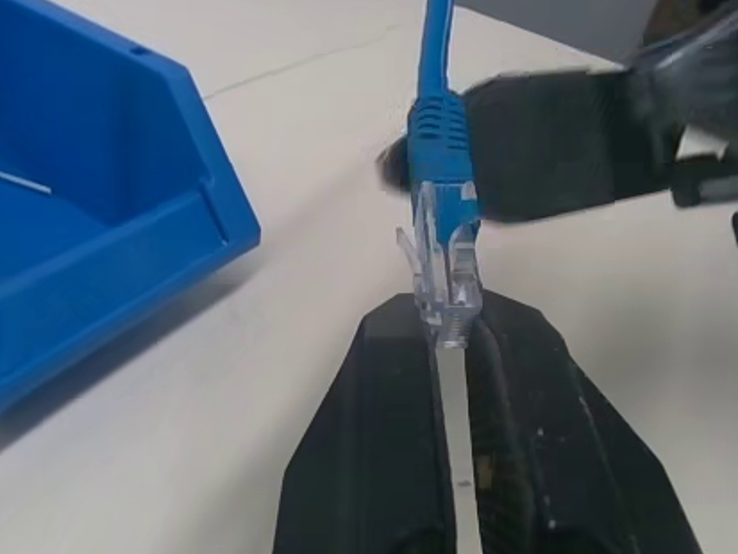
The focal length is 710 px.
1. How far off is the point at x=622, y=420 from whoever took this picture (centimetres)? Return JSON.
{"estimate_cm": 6.8}
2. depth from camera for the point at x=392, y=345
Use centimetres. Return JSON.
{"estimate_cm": 7.8}
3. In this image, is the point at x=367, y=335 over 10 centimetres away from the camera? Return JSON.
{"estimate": false}
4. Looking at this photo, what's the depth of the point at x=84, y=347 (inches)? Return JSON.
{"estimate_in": 7.7}
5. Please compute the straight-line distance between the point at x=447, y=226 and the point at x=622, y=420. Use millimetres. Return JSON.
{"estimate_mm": 36}
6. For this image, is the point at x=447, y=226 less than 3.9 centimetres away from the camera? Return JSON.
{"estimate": false}
